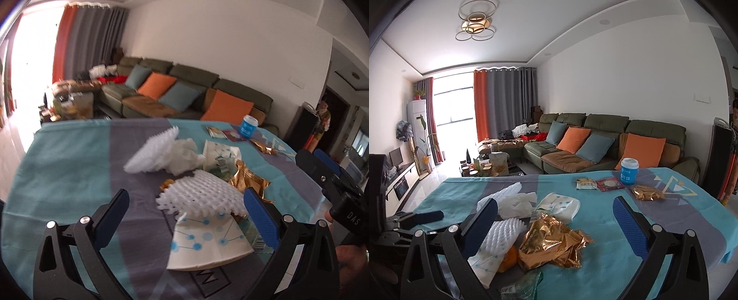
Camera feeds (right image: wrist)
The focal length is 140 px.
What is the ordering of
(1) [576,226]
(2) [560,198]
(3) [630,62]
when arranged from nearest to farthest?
(1) [576,226] → (2) [560,198] → (3) [630,62]

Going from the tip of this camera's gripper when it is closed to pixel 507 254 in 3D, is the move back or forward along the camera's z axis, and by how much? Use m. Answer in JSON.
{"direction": "forward", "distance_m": 0.045}

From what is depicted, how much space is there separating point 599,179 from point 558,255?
31.4cm

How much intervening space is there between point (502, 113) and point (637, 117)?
10.573 feet

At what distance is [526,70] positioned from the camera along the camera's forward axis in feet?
11.279

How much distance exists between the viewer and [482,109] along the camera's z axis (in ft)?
10.429

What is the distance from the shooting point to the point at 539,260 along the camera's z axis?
17.1cm

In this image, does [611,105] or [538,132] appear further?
[538,132]

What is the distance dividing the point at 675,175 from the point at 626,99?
5.000 ft

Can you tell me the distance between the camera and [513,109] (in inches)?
141.54

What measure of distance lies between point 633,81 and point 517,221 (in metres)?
1.953

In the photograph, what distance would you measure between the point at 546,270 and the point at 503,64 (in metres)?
4.087

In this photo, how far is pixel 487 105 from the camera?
127.41 inches

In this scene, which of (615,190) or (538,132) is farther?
(538,132)

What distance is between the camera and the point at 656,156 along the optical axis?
1.020m

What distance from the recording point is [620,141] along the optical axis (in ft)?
4.799

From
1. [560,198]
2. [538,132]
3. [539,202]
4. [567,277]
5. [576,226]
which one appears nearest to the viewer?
[567,277]

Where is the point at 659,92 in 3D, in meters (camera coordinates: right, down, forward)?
(1.202, -0.783, 1.162)

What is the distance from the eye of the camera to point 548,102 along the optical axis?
10.910 ft

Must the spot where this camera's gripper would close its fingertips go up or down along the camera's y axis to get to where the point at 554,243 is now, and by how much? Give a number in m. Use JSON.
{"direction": "down", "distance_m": 0.092}

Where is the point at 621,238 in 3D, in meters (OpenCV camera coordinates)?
(0.125, 0.146, 0.217)

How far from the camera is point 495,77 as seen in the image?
3.102m

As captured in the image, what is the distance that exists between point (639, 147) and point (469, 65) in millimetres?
3797

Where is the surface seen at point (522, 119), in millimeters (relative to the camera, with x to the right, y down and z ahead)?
(-904, -1149, 3796)

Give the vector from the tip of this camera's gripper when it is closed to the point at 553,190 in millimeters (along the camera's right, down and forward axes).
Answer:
(-4, 49, 265)

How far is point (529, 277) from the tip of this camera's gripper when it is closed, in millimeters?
121

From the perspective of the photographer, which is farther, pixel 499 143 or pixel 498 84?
pixel 498 84
